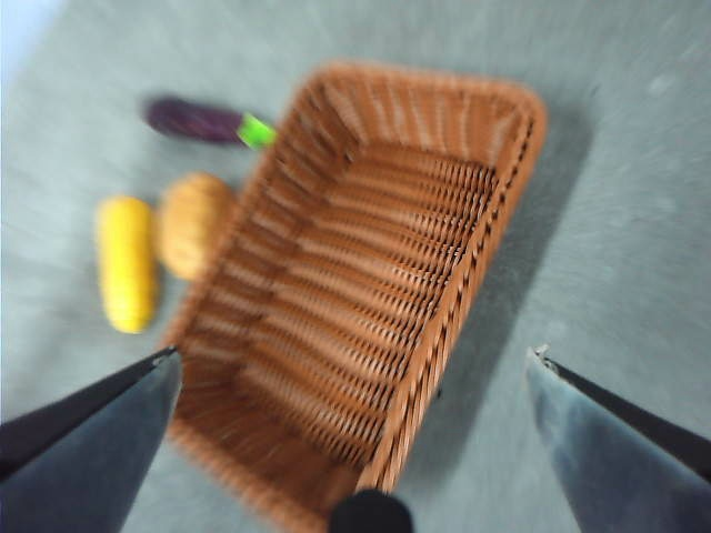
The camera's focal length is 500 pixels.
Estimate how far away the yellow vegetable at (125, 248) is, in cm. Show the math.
Actual span: about 12.8 cm
Edges: (122, 197), (131, 332)
Span in pixels = sqrt((131 - 122)^2 + (332 - 197)^2) = 135 px
Distance = focal length * actual span / span in pixels = 500 * 12.8 / 135 = 47.4 cm
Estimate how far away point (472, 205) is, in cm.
36.0
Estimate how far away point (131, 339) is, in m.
0.45
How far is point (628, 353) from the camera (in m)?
0.29
